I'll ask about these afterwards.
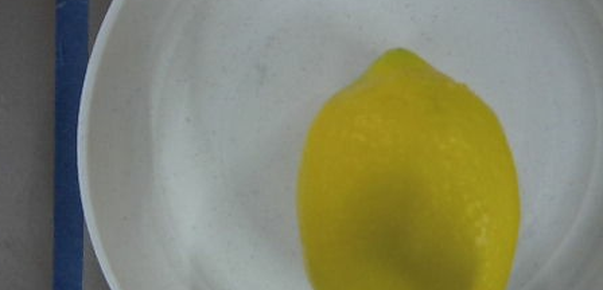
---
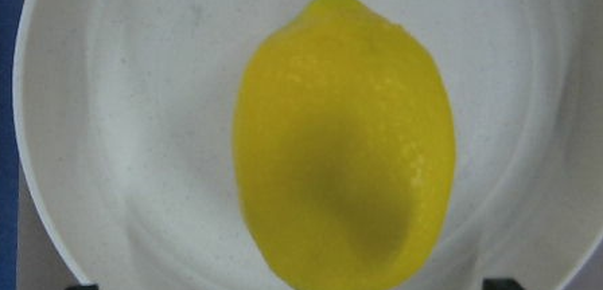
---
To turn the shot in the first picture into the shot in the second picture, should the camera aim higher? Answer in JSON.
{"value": "no"}
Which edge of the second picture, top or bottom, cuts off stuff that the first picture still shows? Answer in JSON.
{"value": "top"}
